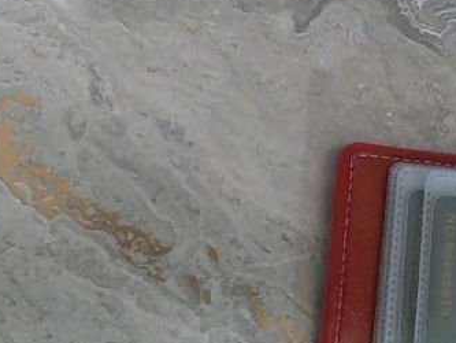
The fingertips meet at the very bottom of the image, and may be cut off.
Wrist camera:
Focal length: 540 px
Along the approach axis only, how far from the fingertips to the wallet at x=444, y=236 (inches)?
2.0 in
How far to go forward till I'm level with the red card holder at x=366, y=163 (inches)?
2.2 in
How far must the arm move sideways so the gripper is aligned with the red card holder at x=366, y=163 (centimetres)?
right by 4.0 cm
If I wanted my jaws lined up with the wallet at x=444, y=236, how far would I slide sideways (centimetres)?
right by 6.2 cm
